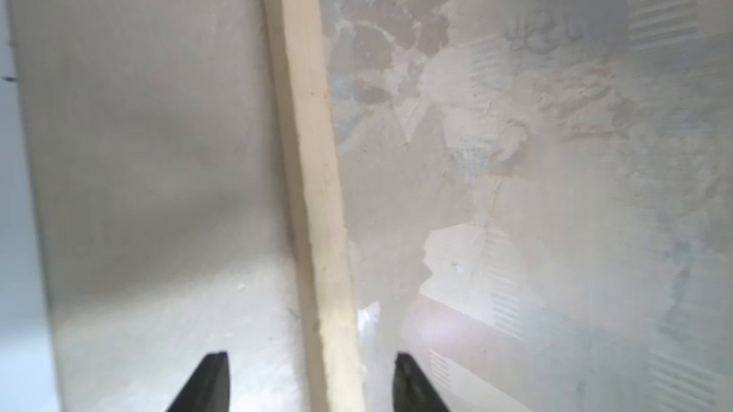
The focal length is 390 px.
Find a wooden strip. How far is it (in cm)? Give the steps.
Location: (312, 162)
Opposite edges: (284, 168), (337, 162)
Size in the image = √((337 − 284)² + (168 − 162)²) = 53 px
True size ≈ 2.1 cm
Distance = focal length × true size / size in the image = 390 × 2.1 / 53 = 15.5 cm
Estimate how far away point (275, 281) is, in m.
0.145
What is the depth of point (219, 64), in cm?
13.9
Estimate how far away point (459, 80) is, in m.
0.175
